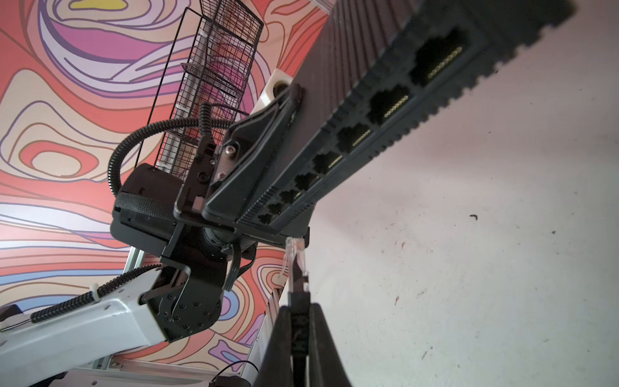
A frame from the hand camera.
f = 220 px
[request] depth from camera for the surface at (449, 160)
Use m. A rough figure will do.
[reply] About 0.26 m.
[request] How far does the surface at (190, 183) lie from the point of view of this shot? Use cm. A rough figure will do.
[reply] About 16 cm.
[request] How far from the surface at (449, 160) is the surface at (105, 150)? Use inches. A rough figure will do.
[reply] About 26 in.
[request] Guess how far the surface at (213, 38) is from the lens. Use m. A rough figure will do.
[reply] About 0.47 m.
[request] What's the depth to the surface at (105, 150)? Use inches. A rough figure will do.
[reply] About 19 in.
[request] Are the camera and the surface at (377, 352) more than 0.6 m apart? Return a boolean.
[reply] False
